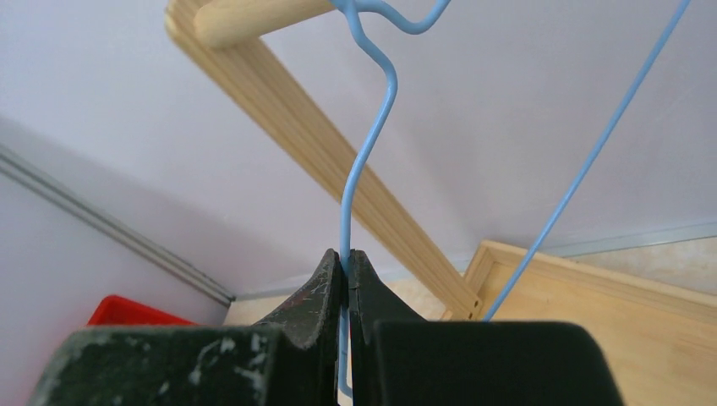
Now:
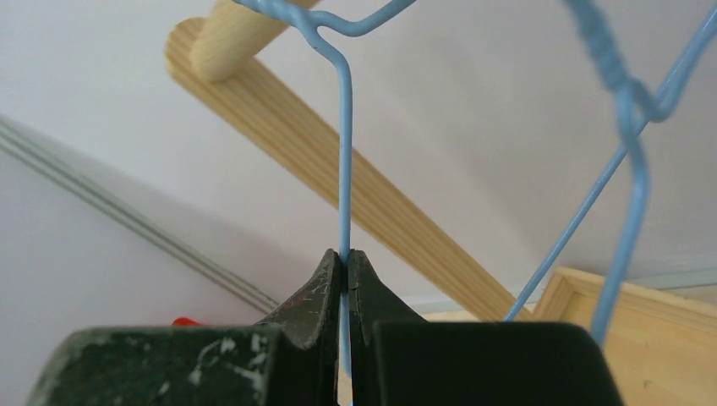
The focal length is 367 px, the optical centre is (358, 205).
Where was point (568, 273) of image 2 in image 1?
[490, 245]
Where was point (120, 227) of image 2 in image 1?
[35, 197]
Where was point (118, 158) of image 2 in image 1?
[40, 119]
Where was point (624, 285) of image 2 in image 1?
[534, 254]
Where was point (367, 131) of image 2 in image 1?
[327, 110]
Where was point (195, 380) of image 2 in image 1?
on the gripper
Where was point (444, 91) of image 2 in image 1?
[402, 79]
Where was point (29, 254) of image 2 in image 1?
out of view
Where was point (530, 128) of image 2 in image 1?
[472, 118]
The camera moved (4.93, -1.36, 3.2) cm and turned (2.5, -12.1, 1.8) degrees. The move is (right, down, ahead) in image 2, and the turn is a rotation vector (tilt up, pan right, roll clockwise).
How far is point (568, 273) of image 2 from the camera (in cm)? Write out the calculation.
Match in image 1: (490, 245)
Lens distortion: small
With the camera's turn undone = (490, 245) rotated by (-2.5, 12.1, -1.8) degrees = (589, 261)
Parallax in x = 589 − 568 = 21 px
Pixels from centre = 589 − 358 = 231 px
Depth = (focal length × move right − pixels from centre × move ahead) ÷ parallax = (367 × 4.93 − 231 × 3.2) ÷ 21 = (1809.31 − 739.2) ÷ 21 = 1070.11 ÷ 21 = 51.0 cm
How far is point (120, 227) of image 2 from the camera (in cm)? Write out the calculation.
Match in image 1: (35, 197)
Lens distortion: small
With the camera's turn undone = (35, 197) rotated by (-2.5, 12.1, -1.8) degrees = (152, 221)
Parallax in x = 152 − 120 = 32 px
Pixels from centre = 152 − 358 = -206 px
Depth = (focal length × move right − pixels from centre × move ahead) ÷ parallax = (367 × 4.93 − (-206) × 3.2) ÷ 32 = (1809.31 − (-659.2)) ÷ 32 = 2468.51 ÷ 32 = 77.1 cm
